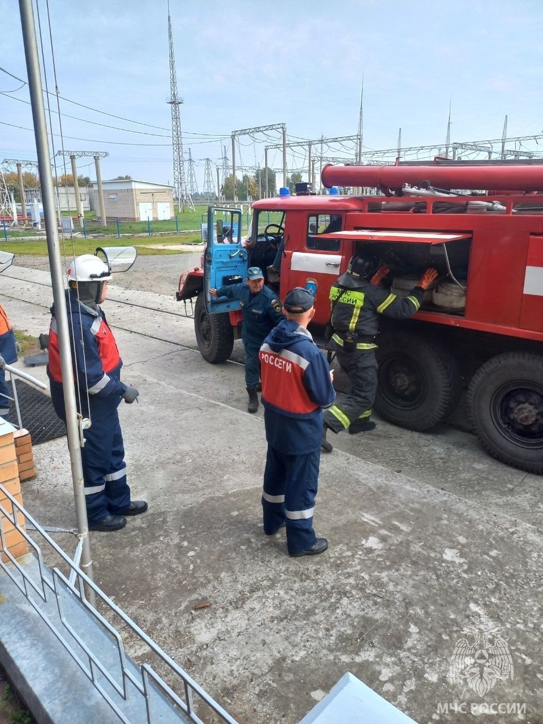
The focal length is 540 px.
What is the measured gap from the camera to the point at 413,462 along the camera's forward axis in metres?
4.74

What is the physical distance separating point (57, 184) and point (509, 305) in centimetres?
369

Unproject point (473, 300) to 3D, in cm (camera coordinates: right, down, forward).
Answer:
(175, -54, 468)

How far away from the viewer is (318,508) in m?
3.92

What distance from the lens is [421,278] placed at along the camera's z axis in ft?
16.6

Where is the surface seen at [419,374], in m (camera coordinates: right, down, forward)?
(1.45, 0.12, 5.29)

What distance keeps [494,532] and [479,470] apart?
3.35ft

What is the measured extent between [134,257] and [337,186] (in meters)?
3.63

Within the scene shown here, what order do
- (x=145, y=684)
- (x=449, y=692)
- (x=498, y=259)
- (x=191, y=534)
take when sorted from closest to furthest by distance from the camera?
(x=145, y=684)
(x=449, y=692)
(x=191, y=534)
(x=498, y=259)

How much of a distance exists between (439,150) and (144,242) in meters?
14.8

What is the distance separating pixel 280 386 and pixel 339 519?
120 centimetres

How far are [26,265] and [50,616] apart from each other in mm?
18745

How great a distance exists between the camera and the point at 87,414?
3377 mm

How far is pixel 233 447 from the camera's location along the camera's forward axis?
490cm

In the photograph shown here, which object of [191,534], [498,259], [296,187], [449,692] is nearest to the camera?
[449,692]

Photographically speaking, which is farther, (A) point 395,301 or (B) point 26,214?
(B) point 26,214

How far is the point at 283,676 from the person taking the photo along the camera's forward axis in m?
2.52

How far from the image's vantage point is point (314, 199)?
6.11 meters

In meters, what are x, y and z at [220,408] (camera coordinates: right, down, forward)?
(-0.55, 0.50, 5.81)

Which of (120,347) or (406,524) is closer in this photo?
(406,524)

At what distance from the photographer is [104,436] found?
3.45 m

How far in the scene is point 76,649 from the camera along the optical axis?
2.20 meters
